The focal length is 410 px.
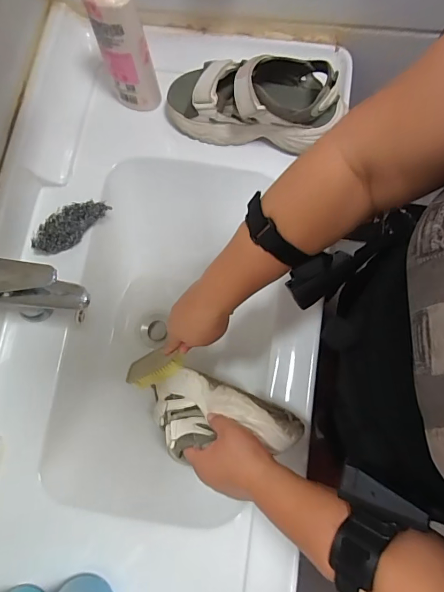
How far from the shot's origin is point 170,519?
515mm

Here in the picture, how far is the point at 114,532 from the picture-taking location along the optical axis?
544mm

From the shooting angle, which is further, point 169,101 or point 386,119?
point 169,101

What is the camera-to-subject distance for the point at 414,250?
0.29 meters

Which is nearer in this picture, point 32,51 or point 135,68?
point 135,68

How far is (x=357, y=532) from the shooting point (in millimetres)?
325

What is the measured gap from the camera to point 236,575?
0.53 m

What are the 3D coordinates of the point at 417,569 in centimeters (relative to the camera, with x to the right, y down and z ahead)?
(14.1, 19.8, 29.3)

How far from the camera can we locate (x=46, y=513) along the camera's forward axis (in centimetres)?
54.8

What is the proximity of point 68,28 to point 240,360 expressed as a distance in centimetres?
56.3

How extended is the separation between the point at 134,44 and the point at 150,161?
147 mm

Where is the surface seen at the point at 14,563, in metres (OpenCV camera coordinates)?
(-0.261, 0.337, 0.512)

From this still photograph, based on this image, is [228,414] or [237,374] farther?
[237,374]

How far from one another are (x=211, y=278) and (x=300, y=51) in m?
0.43

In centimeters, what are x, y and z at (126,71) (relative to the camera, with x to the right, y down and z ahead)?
(-13.2, -30.9, 55.9)

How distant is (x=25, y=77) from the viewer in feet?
1.96

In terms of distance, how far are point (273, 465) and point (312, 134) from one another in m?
0.42

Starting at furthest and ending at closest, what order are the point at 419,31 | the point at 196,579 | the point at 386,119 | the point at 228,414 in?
1. the point at 419,31
2. the point at 196,579
3. the point at 228,414
4. the point at 386,119

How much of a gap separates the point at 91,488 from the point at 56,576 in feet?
0.35

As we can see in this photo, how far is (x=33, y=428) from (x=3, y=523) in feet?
0.40

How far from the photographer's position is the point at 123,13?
47.7cm

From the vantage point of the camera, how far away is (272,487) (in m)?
0.38

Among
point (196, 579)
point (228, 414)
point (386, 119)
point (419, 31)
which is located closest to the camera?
point (386, 119)
